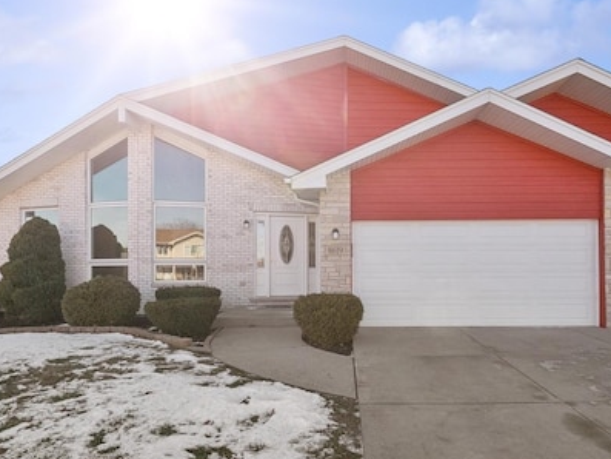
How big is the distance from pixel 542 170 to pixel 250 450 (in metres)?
8.36

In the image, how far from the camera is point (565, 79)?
10237 millimetres

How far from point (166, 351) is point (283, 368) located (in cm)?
207

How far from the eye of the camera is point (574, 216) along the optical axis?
29.3 ft

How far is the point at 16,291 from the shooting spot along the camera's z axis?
36.0 feet

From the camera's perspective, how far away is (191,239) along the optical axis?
38.0 ft

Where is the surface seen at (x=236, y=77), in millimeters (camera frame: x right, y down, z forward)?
(-1748, -3971, 12777)

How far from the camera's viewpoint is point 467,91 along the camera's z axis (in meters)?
11.8

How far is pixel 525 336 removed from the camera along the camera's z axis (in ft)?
25.6

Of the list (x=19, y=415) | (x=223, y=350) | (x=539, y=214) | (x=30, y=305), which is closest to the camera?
(x=19, y=415)

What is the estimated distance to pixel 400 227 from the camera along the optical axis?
937 cm

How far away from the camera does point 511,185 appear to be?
30.0 feet

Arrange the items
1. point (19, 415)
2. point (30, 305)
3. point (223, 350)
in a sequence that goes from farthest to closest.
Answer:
point (30, 305)
point (223, 350)
point (19, 415)

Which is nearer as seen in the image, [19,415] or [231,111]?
[19,415]

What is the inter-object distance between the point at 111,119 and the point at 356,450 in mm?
10413

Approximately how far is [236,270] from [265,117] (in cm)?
428

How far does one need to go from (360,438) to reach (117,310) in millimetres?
6922

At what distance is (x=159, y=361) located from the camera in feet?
21.0

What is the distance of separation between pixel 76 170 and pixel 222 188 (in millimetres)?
3791

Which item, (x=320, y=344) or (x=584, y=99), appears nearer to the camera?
(x=320, y=344)

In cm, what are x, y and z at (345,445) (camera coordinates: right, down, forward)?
(33, 175, 353)

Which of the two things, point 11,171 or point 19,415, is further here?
point 11,171

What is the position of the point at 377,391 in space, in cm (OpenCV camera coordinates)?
(82, 182, 489)
